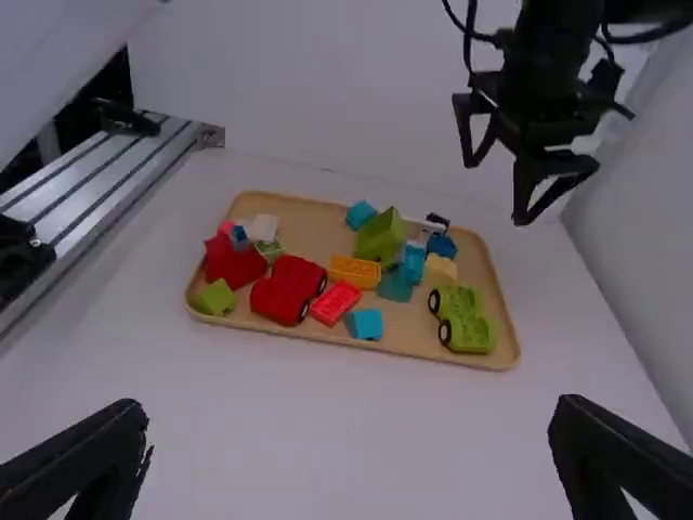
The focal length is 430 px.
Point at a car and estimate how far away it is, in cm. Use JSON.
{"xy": [283, 295], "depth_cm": 45.7}
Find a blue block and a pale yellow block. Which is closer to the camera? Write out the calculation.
Blue block: pixel (364, 324), depth ≈ 45.1 cm
Pale yellow block: pixel (441, 270), depth ≈ 55.4 cm
Compare the depths: 45.1 < 55.4
Closer to the camera: blue block
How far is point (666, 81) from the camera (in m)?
0.604
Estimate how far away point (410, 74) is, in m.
0.659
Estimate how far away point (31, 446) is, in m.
0.320
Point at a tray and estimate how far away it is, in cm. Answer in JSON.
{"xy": [314, 232], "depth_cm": 59.8}
